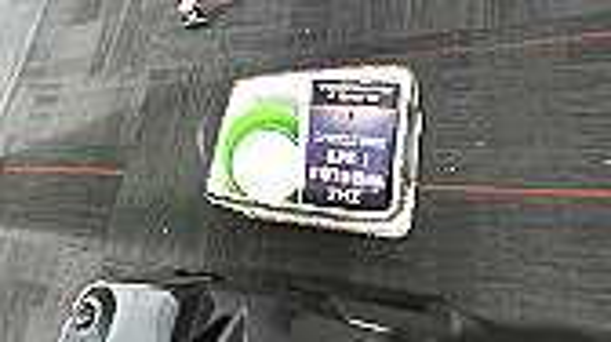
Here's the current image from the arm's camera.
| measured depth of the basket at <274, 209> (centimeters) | 61 |
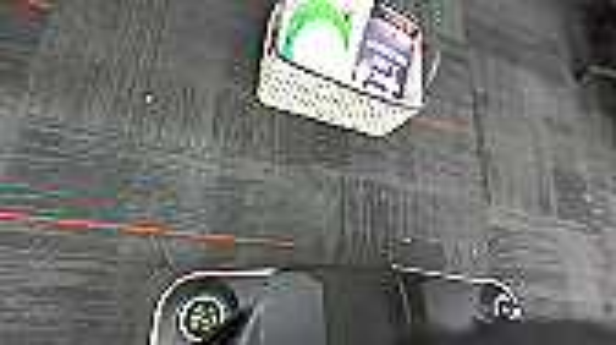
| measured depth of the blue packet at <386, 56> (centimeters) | 84 |
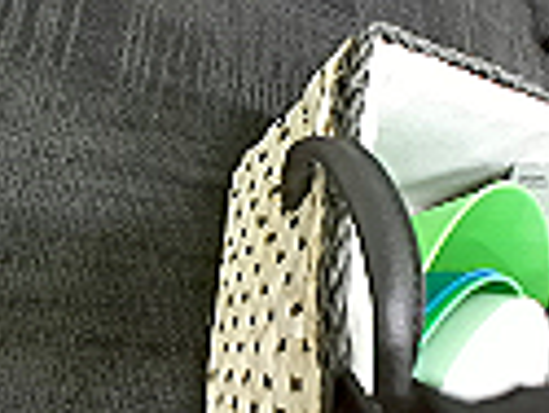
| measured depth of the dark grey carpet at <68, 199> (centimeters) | 27 |
